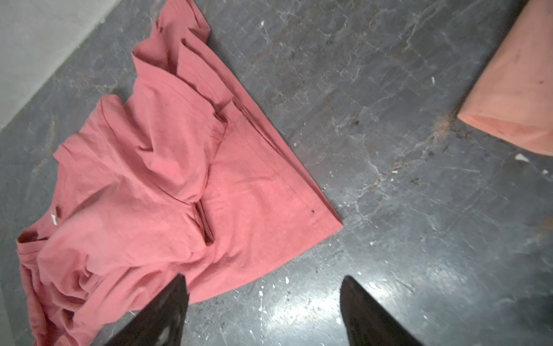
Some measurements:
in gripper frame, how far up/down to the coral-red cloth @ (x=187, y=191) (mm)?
39 mm down
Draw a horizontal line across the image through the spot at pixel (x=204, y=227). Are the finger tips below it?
yes
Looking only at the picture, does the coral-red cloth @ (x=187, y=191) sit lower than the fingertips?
no
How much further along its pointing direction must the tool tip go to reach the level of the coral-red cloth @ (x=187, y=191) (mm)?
around 144 mm
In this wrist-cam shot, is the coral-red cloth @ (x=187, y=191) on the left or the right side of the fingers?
left
